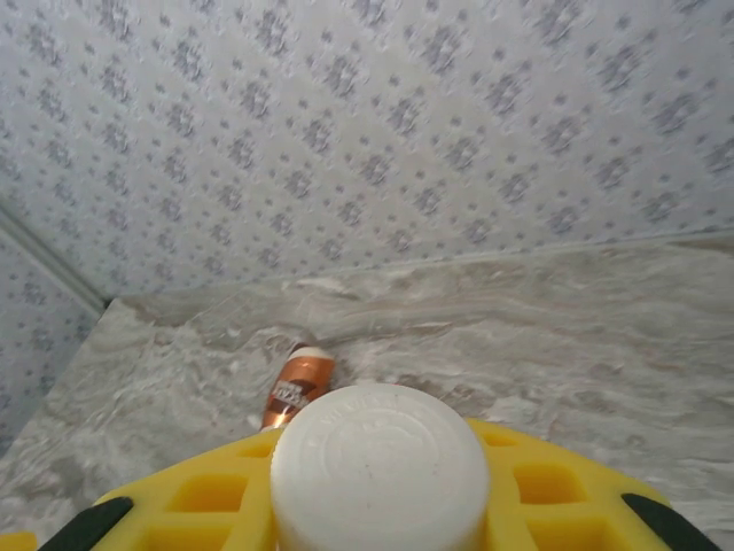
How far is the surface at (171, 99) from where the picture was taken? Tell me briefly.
Somewhere near 56.9 centimeters.

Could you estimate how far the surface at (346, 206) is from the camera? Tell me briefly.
Maybe 65.2 centimeters.

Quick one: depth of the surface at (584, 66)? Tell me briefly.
46.4 centimeters from the camera.

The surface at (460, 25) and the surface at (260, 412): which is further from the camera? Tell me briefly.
That would be the surface at (260, 412).

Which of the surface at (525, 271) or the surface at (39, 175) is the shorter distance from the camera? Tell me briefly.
The surface at (525, 271) is nearer.

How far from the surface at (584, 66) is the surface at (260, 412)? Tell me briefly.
Roughly 55.7 centimeters in a straight line.

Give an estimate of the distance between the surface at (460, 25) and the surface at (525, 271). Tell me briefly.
Somewhere around 31.9 centimeters.

